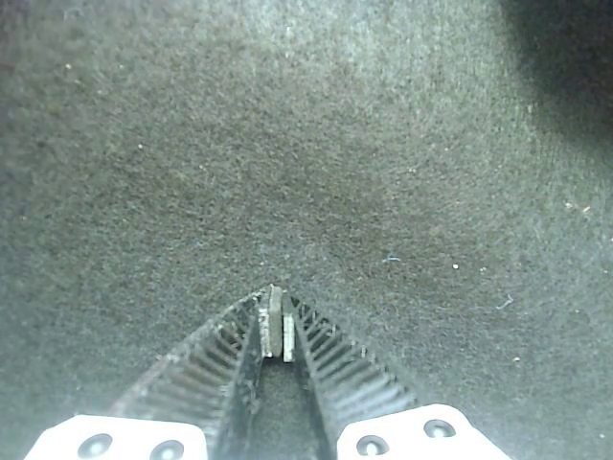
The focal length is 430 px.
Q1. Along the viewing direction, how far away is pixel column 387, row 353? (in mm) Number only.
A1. 132

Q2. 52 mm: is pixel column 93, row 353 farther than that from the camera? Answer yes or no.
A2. yes

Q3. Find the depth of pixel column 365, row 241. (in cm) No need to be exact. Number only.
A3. 13

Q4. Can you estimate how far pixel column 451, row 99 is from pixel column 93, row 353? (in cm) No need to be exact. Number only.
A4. 12

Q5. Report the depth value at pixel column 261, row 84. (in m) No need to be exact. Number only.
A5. 0.12

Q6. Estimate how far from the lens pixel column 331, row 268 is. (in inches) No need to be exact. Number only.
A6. 5

